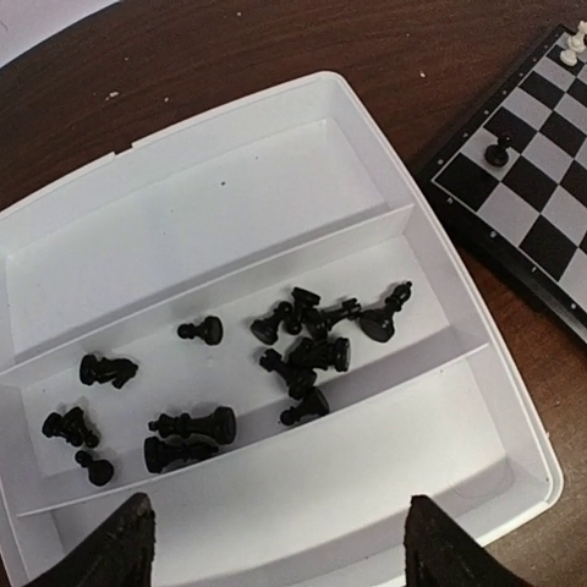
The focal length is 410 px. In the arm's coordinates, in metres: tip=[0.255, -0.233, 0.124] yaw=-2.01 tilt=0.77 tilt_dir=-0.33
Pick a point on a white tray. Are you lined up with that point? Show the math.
White tray: at (280, 190)
Where the gripper would land, going straight down: (301, 480)
Offset right in the picture ≈ -0.010 m
Offset up in the picture ≈ 0.168 m
Picture right, in the arm's axes = (cos(yaw), sin(yaw)) = (cos(-2.01), sin(-2.01)) = (-0.425, -0.905)
Picture up, in the arm's axes = (-sin(yaw), cos(yaw)) = (0.905, -0.425)
Move = offset right × picture right + offset up × picture up = -0.010 × (-0.425, -0.905) + 0.168 × (0.905, -0.425) = (0.156, -0.062) m
Target = tip + move = (0.255, -0.233) + (0.156, -0.062) = (0.411, -0.295) m
Distance to move = √(0.156² + (-0.062)²) = 0.168 m
Lined up (within 0.02 m)? 0.168 ≥ 0.02, so no
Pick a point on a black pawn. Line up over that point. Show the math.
Black pawn: at (316, 404)
Where the gripper would land, going straight down: (301, 480)
Offset right in the picture ≈ 0.008 m
Offset up in the picture ≈ 0.039 m
Picture right, in the arm's axes = (cos(yaw), sin(yaw)) = (cos(-2.01), sin(-2.01)) = (-0.425, -0.905)
Picture up, in the arm's axes = (-sin(yaw), cos(yaw)) = (0.905, -0.425)
Move = offset right × picture right + offset up × picture up = 0.008 × (-0.425, -0.905) + 0.039 × (0.905, -0.425) = (0.032, -0.024) m
Target = tip + move = (0.255, -0.233) + (0.032, -0.024) = (0.287, -0.257) m
Distance to move = √(0.032² + (-0.024)²) = 0.040 m
Lined up before moving (within 0.02 m)? 0.040 ≥ 0.02, so no
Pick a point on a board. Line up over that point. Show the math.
Board: at (563, 219)
Where the gripper would land, going straight down: (301, 480)
Offset right in the picture ≈ 0.166 m
Offset up in the picture ≈ 0.139 m
Picture right, in the arm's axes = (cos(yaw), sin(yaw)) = (cos(-2.01), sin(-2.01)) = (-0.425, -0.905)
Picture up, in the arm's axes = (-sin(yaw), cos(yaw)) = (0.905, -0.425)
Move = offset right × picture right + offset up × picture up = 0.166 × (-0.425, -0.905) + 0.139 × (0.905, -0.425) = (0.055, -0.209) m
Target = tip + move = (0.255, -0.233) + (0.055, -0.209) = (0.310, -0.442) m
Distance to move = √(0.055² + (-0.209)²) = 0.216 m
Lined up before moving (within 0.02 m)? 0.216 ≥ 0.02, so no
